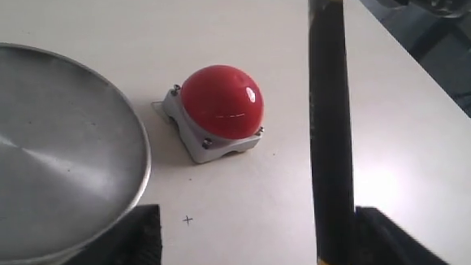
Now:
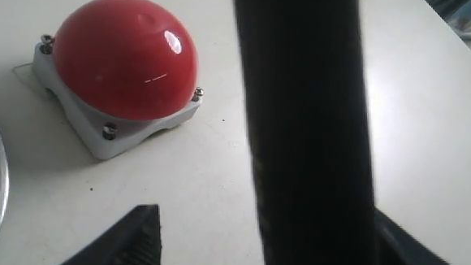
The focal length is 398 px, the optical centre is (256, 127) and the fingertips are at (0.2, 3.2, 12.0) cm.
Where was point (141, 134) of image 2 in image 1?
[223, 150]
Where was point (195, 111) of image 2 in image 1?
[256, 143]
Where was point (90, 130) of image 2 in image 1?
[195, 142]
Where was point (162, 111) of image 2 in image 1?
[239, 136]
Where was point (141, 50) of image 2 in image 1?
[232, 96]
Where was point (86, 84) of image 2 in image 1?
[198, 112]
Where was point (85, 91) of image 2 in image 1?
[197, 116]
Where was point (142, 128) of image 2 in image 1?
[225, 146]
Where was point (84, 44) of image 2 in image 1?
[200, 89]
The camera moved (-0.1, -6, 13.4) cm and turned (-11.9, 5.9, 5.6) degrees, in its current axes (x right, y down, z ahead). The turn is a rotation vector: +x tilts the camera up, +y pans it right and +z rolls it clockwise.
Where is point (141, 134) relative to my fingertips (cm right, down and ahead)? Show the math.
In image 1: (223, 150)
Lens distortion: small
With the camera's turn undone = (223, 150) rotated by (11.9, -5.9, -5.6) degrees = (179, 72)
Parallax in y = 72 - 134 = -62 px
Pixels from centre = 72 - 127 = -55 px
Depth = (focal length * move down - pixels from centre * move ahead) / parallax = (398 * (-6) - (-55) * 13.4) / (-62) = (-2388 - (-737)) / (-62) = -1651 / (-62) = 26.6 cm
Right of the camera = (x - centre x) * depth / focal length = (141 - 256) * 26.6 / 398 = -7.7 cm
Down from the camera = (y - centre y) * depth / focal length = (134 - 127) * 26.6 / 398 = 0.5 cm
From the fingertips = (right, down, depth) - fingertips = (-7.7, 0.5, 26.6) - (0.2, 3.2, 12.0) = (-7.9, -2.7, 14.6) cm
Between the fingers? no
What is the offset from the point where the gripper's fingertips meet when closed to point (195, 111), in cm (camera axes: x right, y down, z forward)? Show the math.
In image 1: (256, 143)
Lens distortion: small
With the camera's turn undone = (256, 143) rotated by (11.9, -5.9, -5.6) degrees = (212, 62)
Parallax in y = 62 - 111 = -49 px
Pixels from centre = 62 - 127 = -65 px
Depth = (focal length * move down - pixels from centre * move ahead) / parallax = (398 * (-6) - (-65) * 13.4) / (-49) = (-2388 - (-871)) / (-49) = -1517 / (-49) = 31.0 cm
Right of the camera = (x - centre x) * depth / focal length = (195 - 256) * 31.0 / 398 = -4.8 cm
Down from the camera = (y - centre y) * depth / focal length = (111 - 127) * 31.0 / 398 = -1.2 cm
From the fingertips = (right, down, depth) - fingertips = (-4.8, -1.2, 31.0) - (0.2, 3.2, 12.0) = (-5.0, -4.4, 19.0) cm
Between the fingers? no
